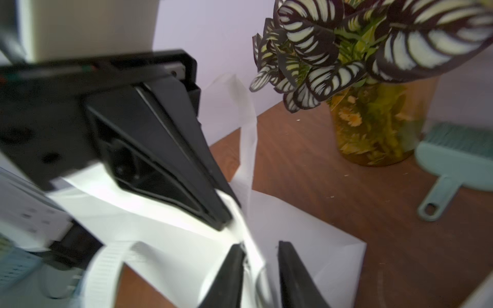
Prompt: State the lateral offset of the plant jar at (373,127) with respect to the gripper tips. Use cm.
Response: Right by 19.3 cm

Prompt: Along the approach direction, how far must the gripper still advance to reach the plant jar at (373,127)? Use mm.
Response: About 211 mm

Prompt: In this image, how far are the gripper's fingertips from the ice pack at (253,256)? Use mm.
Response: About 19 mm

